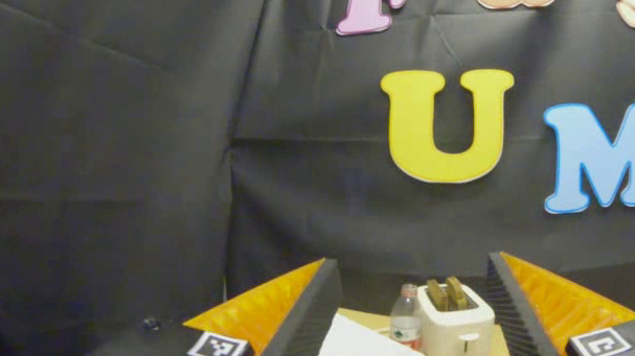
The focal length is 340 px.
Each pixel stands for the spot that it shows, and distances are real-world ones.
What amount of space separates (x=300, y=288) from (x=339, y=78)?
0.885 meters

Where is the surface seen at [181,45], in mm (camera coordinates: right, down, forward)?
(-426, -403, 860)

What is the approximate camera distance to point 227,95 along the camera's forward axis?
3.573 ft

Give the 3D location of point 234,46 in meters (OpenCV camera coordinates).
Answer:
(-0.320, -0.503, 1.086)

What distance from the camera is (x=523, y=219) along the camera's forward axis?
0.664 meters

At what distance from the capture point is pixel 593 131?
22.79 inches

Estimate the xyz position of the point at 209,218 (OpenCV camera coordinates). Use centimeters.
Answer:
(-35.1, 15.8, 103.9)

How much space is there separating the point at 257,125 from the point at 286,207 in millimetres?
313

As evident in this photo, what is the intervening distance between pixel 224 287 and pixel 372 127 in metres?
0.801

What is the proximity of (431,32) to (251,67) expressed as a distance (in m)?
0.653

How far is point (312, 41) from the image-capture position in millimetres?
1012

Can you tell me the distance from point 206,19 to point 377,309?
1088mm

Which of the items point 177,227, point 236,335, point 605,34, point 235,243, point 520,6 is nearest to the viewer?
point 236,335

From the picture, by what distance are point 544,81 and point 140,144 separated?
3.419 ft

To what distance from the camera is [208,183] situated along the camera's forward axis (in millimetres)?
1035

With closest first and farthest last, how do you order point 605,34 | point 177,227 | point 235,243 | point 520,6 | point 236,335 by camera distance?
point 236,335 < point 605,34 < point 520,6 < point 177,227 < point 235,243

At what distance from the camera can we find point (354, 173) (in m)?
0.880

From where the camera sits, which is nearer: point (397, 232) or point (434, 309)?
point (434, 309)

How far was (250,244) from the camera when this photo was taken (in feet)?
3.409

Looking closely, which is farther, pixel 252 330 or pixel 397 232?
pixel 397 232

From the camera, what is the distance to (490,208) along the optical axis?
70.5cm

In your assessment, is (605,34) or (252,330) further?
(605,34)

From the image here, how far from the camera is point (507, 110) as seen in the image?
689 millimetres
